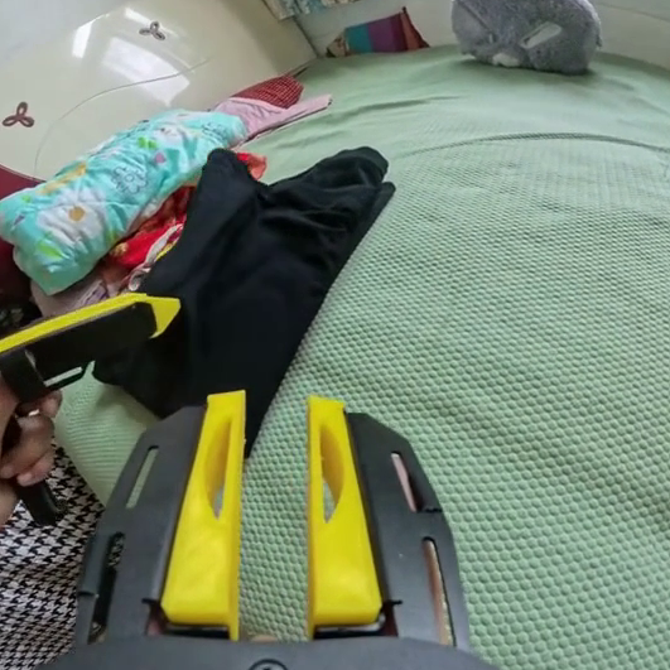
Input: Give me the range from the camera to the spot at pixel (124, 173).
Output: The depth of the spot at pixel (124, 173) is 0.580 metres.
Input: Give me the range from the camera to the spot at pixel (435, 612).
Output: The depth of the spot at pixel (435, 612) is 0.053 metres.
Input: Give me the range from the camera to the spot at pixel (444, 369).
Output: The depth of the spot at pixel (444, 369) is 0.295 metres.
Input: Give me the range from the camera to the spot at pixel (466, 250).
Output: The depth of the spot at pixel (466, 250) is 0.374 metres.
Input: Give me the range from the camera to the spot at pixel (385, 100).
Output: The depth of the spot at pixel (385, 100) is 0.803 metres.
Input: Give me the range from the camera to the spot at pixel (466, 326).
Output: The depth of the spot at pixel (466, 326) is 0.316 metres.
